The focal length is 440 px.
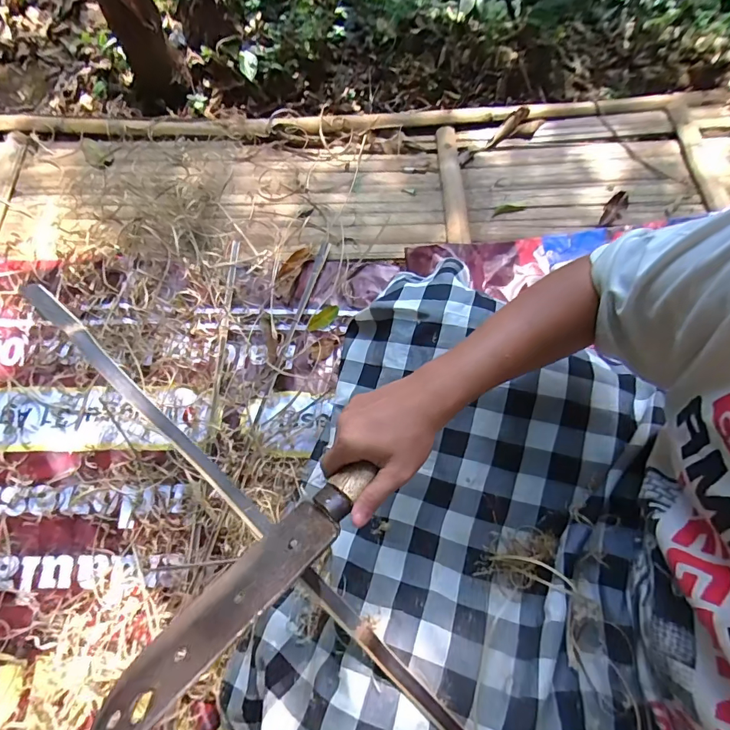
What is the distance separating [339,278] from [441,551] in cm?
46.3

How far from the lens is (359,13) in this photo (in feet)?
6.038

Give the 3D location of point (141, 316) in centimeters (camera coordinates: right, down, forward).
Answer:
(-36.8, -7.9, 72.0)

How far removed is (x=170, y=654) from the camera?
32.3 cm

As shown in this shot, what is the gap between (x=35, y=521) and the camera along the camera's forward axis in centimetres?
60.6

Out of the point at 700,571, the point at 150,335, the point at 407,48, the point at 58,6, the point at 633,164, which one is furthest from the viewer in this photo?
the point at 58,6

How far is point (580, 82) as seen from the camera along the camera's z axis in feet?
5.154

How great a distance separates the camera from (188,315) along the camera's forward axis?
724mm

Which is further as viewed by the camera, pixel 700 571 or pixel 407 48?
pixel 407 48

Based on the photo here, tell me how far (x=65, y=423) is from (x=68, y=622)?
274mm

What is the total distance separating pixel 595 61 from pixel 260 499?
1933mm

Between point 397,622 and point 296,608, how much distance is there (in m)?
0.122

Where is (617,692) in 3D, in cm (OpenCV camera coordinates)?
(21.4, 27.8, 37.1)

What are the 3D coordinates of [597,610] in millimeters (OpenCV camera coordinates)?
(215, 227, 405)

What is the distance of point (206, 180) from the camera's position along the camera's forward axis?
2.817ft

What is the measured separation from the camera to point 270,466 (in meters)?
0.628

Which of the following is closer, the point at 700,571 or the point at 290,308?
the point at 700,571

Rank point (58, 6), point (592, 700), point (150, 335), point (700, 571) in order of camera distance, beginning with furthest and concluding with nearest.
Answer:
1. point (58, 6)
2. point (150, 335)
3. point (592, 700)
4. point (700, 571)

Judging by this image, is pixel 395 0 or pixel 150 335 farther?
pixel 395 0

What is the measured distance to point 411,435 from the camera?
0.367m

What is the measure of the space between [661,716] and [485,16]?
1862 mm

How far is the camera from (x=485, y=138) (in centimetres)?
88.6

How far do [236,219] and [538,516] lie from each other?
0.688m
